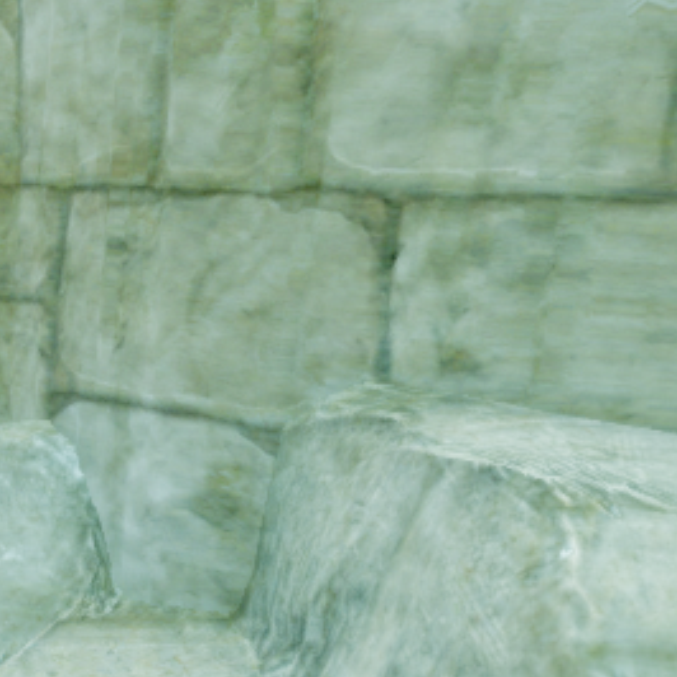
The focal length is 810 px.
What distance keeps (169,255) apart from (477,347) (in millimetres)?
513

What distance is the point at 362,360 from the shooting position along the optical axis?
1264 millimetres

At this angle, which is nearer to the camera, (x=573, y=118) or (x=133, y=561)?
(x=573, y=118)

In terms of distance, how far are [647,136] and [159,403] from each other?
808 mm

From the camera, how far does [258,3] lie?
4.24 ft

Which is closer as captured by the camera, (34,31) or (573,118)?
(573,118)

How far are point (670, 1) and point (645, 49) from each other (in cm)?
6

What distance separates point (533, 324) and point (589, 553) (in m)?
0.43

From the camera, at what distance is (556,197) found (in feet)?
3.90

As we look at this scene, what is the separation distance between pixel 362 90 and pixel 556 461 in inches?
24.0

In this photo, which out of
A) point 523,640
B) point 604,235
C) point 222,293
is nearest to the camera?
point 523,640

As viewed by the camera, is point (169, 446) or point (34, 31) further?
point (34, 31)

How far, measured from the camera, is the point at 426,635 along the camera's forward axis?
0.93 m

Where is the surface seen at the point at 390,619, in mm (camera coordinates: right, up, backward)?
(63, -355, -990)

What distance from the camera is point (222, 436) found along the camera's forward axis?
52.3 inches

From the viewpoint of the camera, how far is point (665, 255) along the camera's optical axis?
116cm

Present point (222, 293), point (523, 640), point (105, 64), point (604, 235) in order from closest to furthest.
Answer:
point (523, 640), point (604, 235), point (222, 293), point (105, 64)

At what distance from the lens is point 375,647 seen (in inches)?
39.3

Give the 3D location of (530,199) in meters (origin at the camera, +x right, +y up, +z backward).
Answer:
(0.25, 0.17, -1.19)

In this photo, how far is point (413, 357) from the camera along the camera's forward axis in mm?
1235

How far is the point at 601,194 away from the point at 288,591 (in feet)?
2.28

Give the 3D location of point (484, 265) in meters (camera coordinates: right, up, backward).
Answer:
(0.20, 0.09, -1.21)

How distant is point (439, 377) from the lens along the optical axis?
1.23 meters
